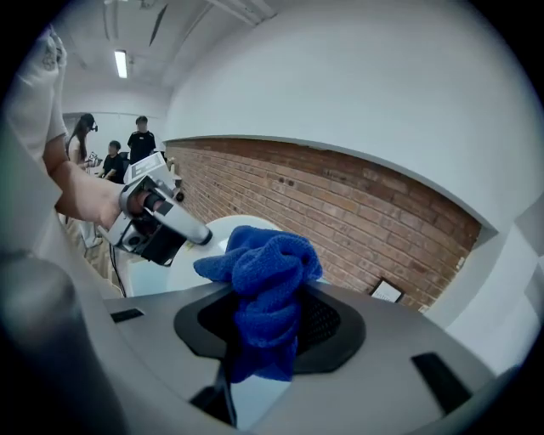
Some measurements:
The camera sees the spot at (169, 153) at a depth of 256.2 cm.
In this photo, of the spot at (173, 224) and the spot at (389, 223), the one closer to the camera is the spot at (173, 224).
Of the spot at (284, 101) and the spot at (195, 324), the one nearer the lens is the spot at (195, 324).
In this image, the depth of the spot at (197, 325) is roughly 4.2 cm.
From the spot at (209, 205) to the spot at (173, 224) it is 139.6 cm.
The camera is separated from the spot at (209, 205) by 138.4 cm.
Measured point to point, the spot at (284, 101) and the spot at (389, 223) are 80.9 cm apart.
